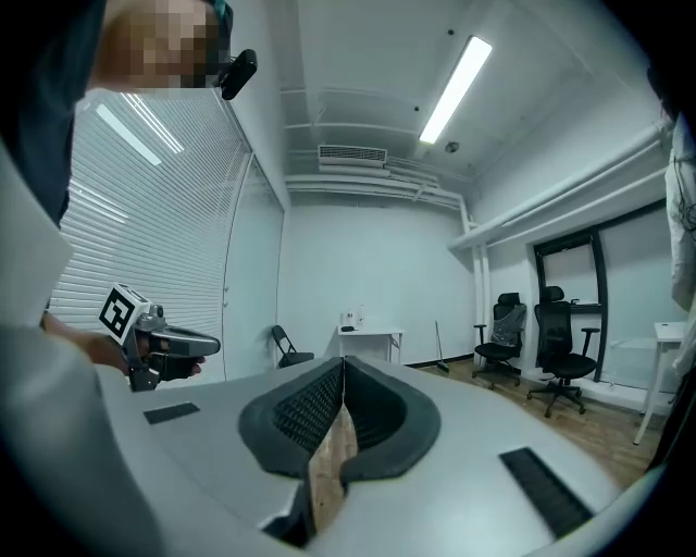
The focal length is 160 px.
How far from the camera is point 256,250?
1501 millimetres

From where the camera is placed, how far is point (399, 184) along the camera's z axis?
86.55 inches

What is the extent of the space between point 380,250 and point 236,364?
2334 millimetres

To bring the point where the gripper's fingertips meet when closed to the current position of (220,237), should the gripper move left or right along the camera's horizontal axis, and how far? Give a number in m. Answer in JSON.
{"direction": "left", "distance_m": 0.850}

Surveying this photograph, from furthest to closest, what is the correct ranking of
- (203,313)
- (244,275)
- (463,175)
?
1. (463,175)
2. (244,275)
3. (203,313)

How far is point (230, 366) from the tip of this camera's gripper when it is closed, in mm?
1381

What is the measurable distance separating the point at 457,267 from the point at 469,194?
1.374m

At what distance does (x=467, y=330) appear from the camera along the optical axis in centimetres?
248.8

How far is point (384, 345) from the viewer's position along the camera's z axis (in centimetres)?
236.7

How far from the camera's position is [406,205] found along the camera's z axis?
107.63 inches

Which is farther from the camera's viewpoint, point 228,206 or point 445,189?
point 445,189

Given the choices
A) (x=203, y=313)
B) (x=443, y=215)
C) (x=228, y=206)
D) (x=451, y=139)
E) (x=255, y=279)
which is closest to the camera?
(x=203, y=313)

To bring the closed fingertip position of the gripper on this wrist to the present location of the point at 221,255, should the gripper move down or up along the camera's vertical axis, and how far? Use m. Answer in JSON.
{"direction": "up", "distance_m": 0.190}

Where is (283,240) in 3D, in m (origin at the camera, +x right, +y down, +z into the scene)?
(-0.907, -0.496, 2.286)

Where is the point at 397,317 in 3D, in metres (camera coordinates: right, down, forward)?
(0.804, 0.653, 2.428)

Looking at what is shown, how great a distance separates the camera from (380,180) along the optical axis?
85.22 inches

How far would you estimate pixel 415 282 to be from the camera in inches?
99.68

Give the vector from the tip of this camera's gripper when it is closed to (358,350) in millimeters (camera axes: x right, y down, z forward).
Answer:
(200, 1087, 2220)

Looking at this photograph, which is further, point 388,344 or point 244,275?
point 388,344

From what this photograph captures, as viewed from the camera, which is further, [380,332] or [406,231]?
[406,231]

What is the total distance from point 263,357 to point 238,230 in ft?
4.549

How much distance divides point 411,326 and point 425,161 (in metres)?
2.769

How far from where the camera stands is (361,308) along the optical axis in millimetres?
2375

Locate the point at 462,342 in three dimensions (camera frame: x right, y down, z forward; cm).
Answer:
(209.7, 120.3, 245.0)

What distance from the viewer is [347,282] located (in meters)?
2.446

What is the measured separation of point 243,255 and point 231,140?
0.918 m

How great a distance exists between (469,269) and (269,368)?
3.613 meters
